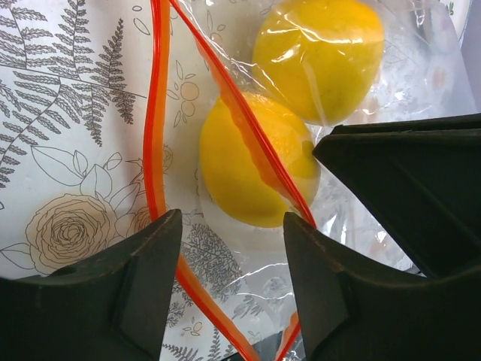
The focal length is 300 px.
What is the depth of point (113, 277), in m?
0.069
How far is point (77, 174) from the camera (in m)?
0.139
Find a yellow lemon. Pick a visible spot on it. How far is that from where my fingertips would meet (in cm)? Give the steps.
Where the fingertips would meet: pixel (231, 218), depth ≈ 14.9 cm
Yellow lemon: pixel (319, 48), depth ≈ 15.4 cm
Forward = object depth - fingertip depth = 15.4 - 14.9 = 0.5 cm
Right of the fingertips ≈ 4.6 cm
Down from the fingertips ≈ -8.9 cm
Total distance = √(forward² + right² + down²) = √(0.5² + 4.6² + (-8.9)²) = 10.0 cm
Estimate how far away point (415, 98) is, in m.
0.432
